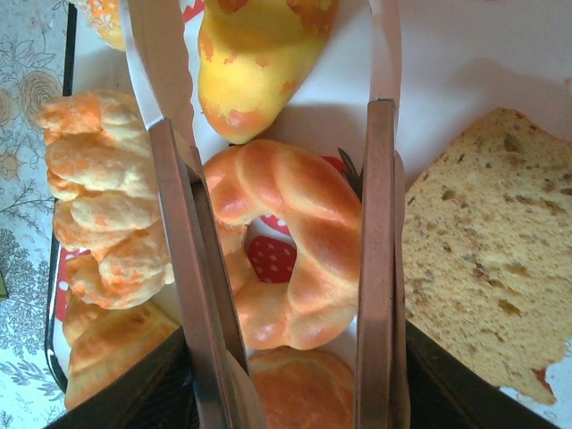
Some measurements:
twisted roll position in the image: (98, 206)
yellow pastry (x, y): (259, 63)
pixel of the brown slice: (488, 268)
